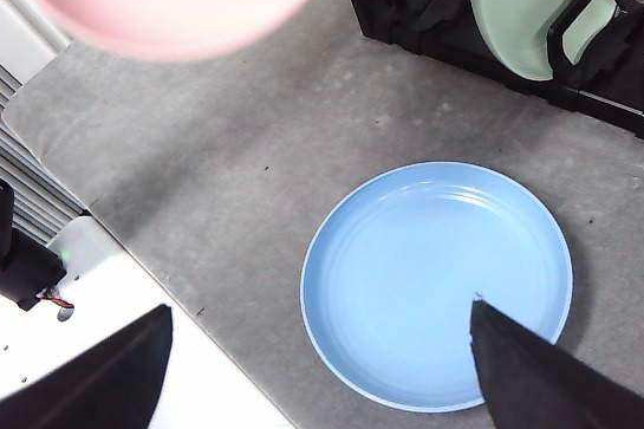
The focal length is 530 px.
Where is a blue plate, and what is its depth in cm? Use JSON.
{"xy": [428, 238], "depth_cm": 43.4}
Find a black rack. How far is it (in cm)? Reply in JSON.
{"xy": [628, 80], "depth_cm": 44.4}
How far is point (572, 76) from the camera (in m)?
0.448
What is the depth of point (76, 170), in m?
0.653
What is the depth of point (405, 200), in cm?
45.7
